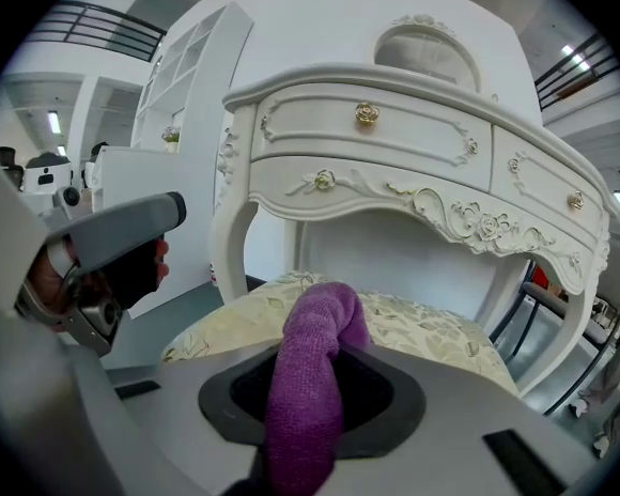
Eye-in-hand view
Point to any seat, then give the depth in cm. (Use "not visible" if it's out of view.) column 427, row 331, 14.0 cm
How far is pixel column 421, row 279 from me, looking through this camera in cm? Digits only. 59.6
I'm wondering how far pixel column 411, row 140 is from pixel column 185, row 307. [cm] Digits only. 107.0
